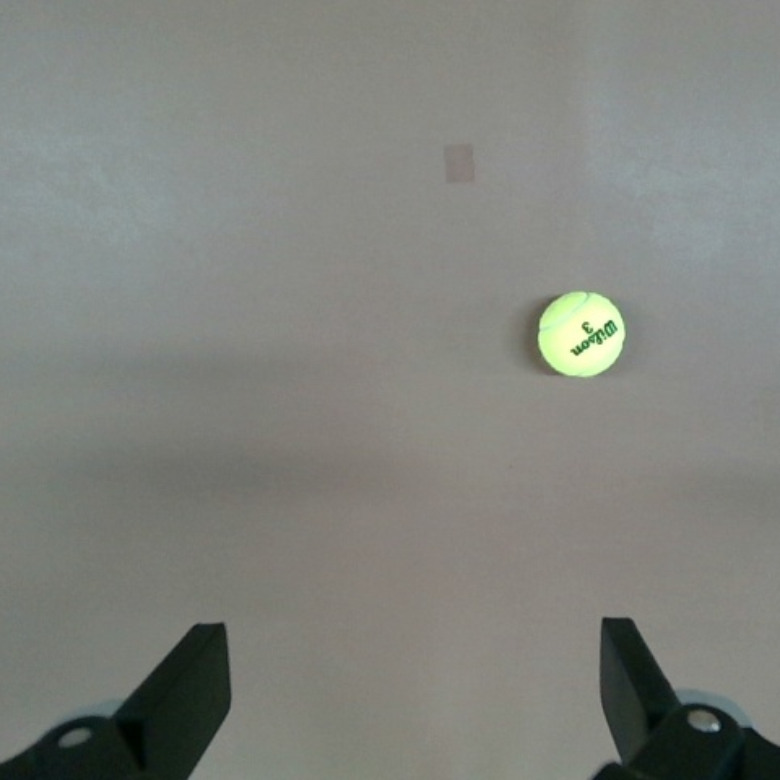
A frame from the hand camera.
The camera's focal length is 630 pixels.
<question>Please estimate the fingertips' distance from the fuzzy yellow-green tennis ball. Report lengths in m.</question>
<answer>Approximately 0.351 meters</answer>
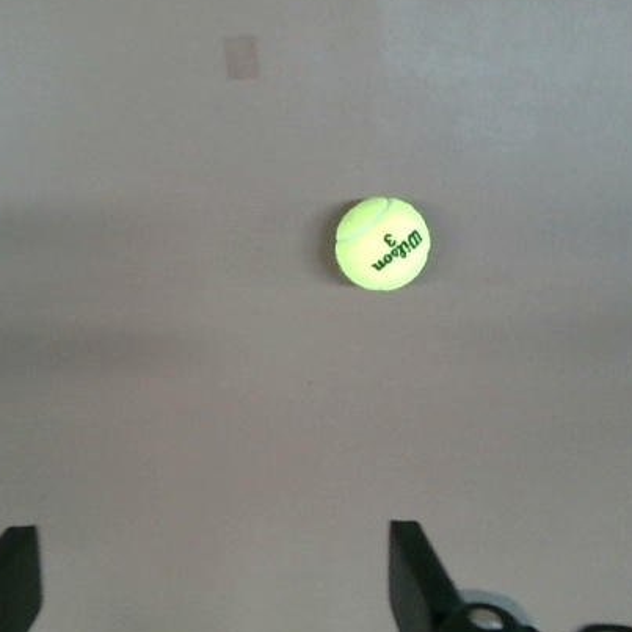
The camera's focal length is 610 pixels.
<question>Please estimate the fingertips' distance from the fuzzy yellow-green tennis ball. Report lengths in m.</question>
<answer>Approximately 0.297 meters</answer>
